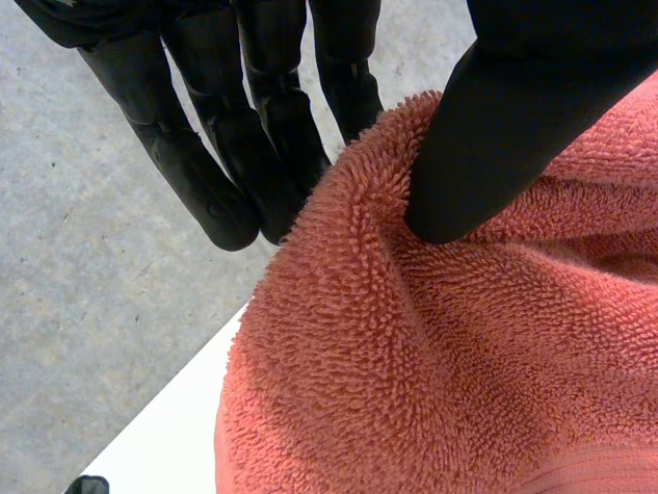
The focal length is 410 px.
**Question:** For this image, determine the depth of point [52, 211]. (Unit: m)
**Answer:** 0.53 meters

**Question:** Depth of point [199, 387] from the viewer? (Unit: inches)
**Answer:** 20 inches

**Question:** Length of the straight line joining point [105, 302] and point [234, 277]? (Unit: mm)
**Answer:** 181 millimeters

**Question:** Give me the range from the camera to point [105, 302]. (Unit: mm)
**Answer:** 558 millimeters

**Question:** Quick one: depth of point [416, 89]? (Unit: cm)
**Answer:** 79 centimeters

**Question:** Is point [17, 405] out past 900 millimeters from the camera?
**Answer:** no

